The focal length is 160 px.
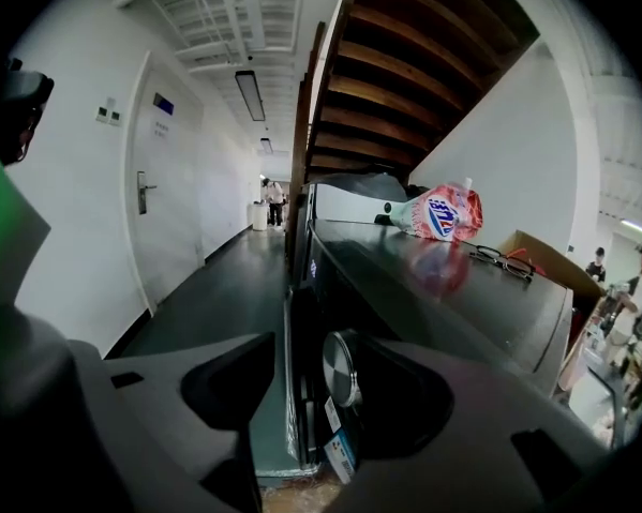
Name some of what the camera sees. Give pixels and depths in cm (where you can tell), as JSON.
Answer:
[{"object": "pink detergent pouch", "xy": [439, 213], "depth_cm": 39.6}, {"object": "wooden staircase", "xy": [420, 70]}]

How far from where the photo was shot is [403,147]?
1.439 meters

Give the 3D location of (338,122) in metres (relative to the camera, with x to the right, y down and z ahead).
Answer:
(0.158, -1.147, 1.151)

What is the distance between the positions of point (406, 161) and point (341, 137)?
80.6 centimetres

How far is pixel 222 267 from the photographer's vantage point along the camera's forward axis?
1.957 meters

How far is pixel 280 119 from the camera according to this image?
8.335 ft

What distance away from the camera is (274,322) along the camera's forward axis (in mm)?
1167

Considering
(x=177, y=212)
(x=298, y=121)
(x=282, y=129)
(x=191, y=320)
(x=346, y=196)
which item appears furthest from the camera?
(x=282, y=129)

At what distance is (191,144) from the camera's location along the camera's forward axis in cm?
130.4

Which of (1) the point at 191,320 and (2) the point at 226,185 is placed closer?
(1) the point at 191,320

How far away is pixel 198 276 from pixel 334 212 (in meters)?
1.820

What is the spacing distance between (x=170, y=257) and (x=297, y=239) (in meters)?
1.313

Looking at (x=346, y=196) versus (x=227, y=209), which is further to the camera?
(x=227, y=209)

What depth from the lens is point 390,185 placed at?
0.756 m

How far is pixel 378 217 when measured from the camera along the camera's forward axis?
0.758 m

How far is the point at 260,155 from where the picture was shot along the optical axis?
403.5 cm

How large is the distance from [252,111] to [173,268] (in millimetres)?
2403

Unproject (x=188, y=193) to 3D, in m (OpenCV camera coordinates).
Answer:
(-1.520, -0.736, 1.456)
